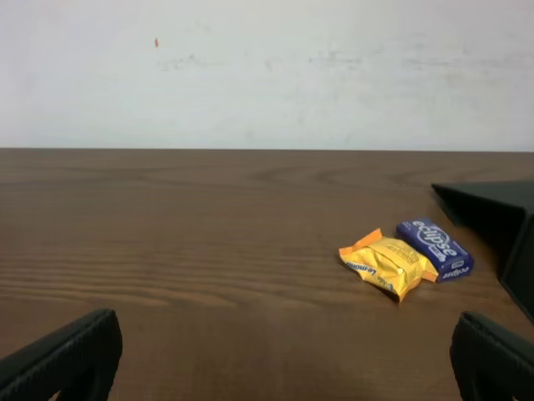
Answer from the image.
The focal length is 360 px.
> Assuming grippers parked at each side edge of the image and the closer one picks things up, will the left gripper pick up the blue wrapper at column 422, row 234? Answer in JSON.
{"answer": "no"}
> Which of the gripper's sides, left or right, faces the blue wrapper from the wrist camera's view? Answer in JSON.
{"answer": "right"}
